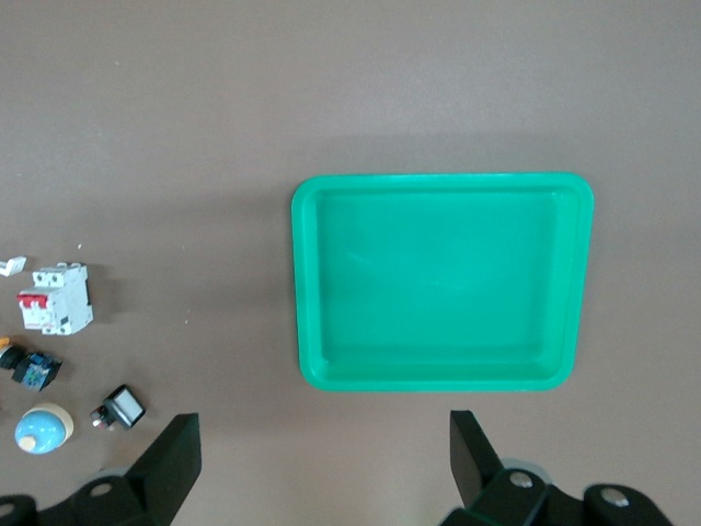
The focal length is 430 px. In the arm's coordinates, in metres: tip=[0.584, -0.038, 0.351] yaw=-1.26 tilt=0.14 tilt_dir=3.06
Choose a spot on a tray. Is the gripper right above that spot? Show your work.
Tray: at (439, 282)
Going straight down, the gripper lands at: (356, 243)
Error right in the picture ≈ 0.100 m
Error up in the picture ≈ -0.049 m
Picture right, in the arm's axes = (cos(yaw), sin(yaw)) = (cos(-1.26), sin(-1.26)) = (0.306, -0.952)
Picture up, in the arm's axes = (-sin(yaw), cos(yaw)) = (0.952, 0.306)
Move = error right × picture right + error up × picture up = 0.100 × (0.306, -0.952) + (-0.049) × (0.952, 0.306) = (-0.016, -0.110) m
Target = tip + move = (0.584, -0.038) + (-0.016, -0.110) = (0.568, -0.148) m
Distance to move = √((-0.016)² + (-0.110)²) = 0.111 m
Lined up (within 0.02 m)? 0.111 ≥ 0.02, so no
